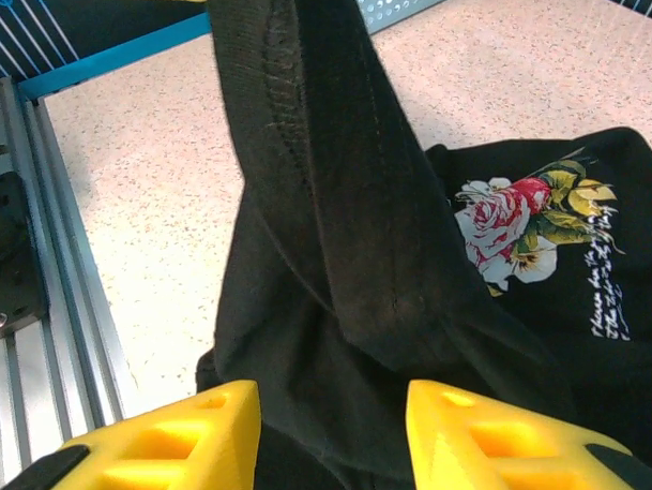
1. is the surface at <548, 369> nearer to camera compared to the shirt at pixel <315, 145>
Nope
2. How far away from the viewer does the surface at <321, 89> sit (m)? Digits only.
0.077
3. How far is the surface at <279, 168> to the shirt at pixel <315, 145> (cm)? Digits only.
1.2
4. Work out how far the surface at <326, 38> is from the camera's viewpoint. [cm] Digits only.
7.3
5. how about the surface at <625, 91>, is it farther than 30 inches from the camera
Nope
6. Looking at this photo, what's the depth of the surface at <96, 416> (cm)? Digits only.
30.9
